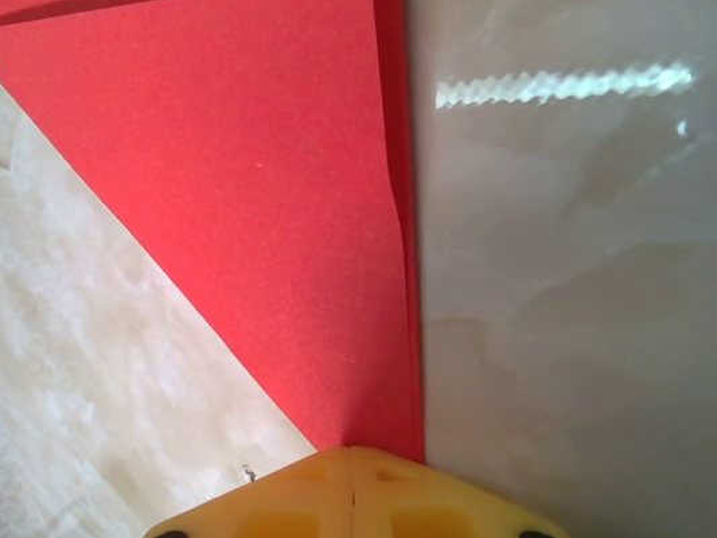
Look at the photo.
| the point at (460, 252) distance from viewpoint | 65 mm. |
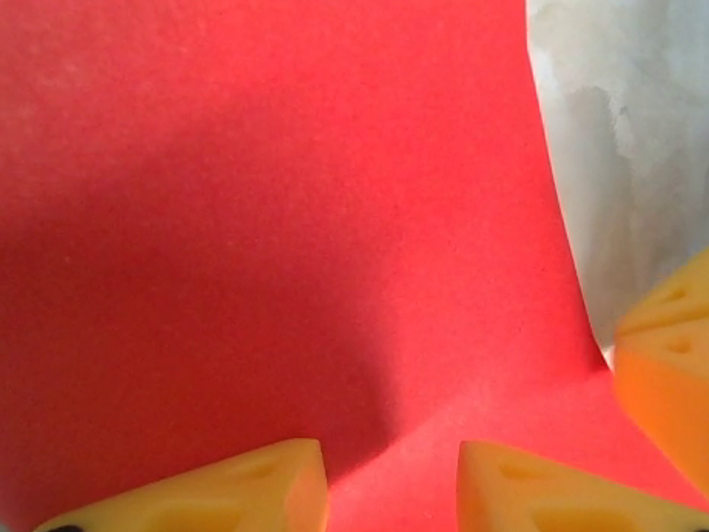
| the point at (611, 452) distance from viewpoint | 141 mm. |
